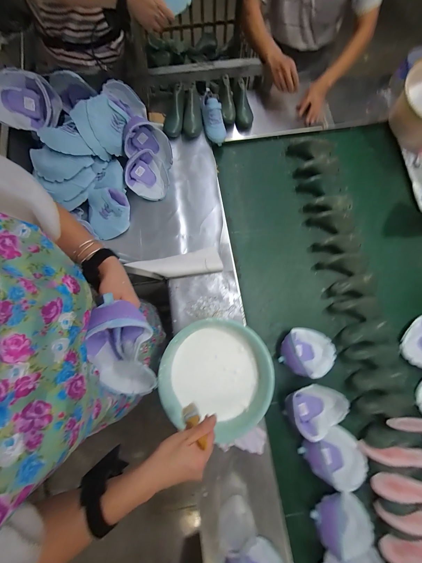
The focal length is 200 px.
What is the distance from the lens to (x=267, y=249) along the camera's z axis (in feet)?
2.572

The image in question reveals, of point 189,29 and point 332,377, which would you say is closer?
point 332,377

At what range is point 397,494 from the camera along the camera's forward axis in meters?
0.589

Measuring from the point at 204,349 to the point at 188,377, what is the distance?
9.3 centimetres

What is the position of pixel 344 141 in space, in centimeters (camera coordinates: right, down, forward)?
(56.2, -58.8, 85.9)

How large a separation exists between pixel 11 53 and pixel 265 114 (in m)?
1.033

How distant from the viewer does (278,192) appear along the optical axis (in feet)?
2.741

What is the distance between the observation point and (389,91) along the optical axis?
923mm

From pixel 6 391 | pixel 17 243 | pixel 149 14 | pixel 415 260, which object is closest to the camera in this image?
pixel 6 391

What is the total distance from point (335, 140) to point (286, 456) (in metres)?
1.210

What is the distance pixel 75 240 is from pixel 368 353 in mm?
865

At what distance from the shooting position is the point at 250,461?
635 mm

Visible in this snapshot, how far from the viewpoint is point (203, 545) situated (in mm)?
609

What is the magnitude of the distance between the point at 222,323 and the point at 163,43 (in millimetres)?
1621

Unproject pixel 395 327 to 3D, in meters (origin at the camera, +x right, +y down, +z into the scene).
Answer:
(0.664, 0.165, 0.735)

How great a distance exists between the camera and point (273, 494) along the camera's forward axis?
59.3 centimetres

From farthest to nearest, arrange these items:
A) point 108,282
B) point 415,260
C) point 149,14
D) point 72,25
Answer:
1. point 415,260
2. point 72,25
3. point 149,14
4. point 108,282

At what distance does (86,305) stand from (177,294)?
0.448 m

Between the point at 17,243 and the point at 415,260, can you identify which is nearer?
the point at 17,243

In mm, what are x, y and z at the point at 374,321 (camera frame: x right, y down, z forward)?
(560, 137, 699)

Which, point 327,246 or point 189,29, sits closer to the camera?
point 327,246

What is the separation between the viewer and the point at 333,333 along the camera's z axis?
711mm

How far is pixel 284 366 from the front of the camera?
0.699 m
